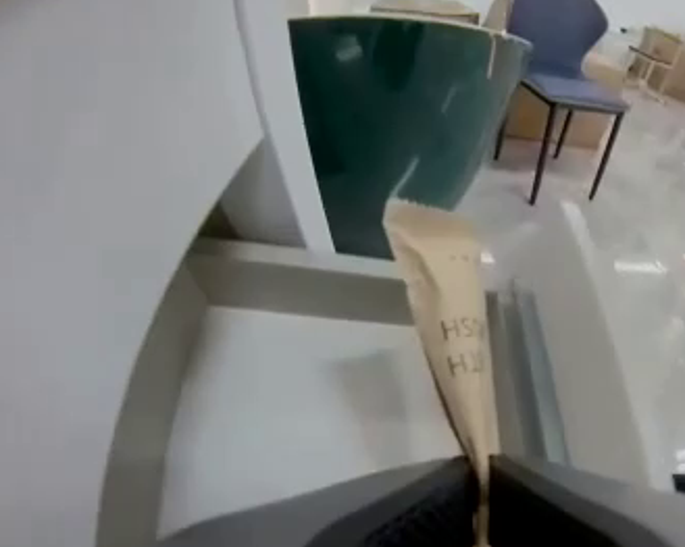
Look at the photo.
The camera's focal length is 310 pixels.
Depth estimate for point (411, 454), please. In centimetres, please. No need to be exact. The depth is 18 cm.
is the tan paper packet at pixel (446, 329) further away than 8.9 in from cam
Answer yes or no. No.
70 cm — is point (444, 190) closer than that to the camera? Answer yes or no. Yes.
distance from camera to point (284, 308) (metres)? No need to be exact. Close to 0.24 m.
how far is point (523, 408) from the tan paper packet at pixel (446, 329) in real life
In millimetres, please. Somewhere around 89 mm.
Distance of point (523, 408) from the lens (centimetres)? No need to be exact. About 14 cm.
